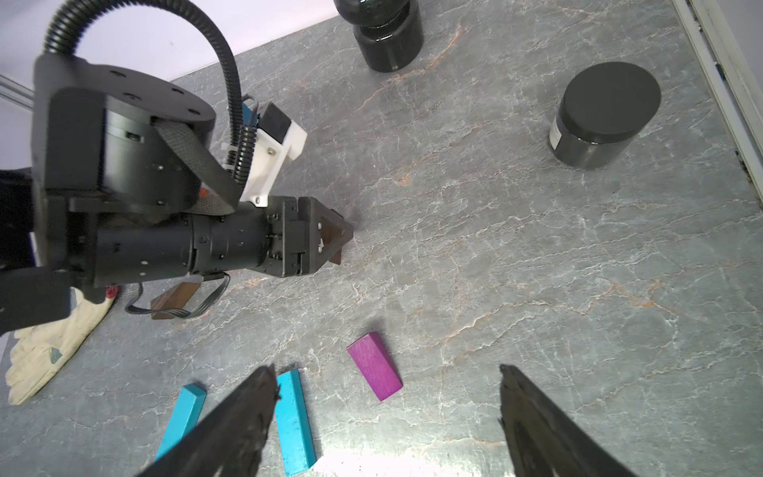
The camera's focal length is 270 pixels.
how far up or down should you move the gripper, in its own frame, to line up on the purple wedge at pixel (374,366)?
Down: 151 mm.
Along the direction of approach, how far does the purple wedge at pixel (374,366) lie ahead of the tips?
Roughly 128 mm.
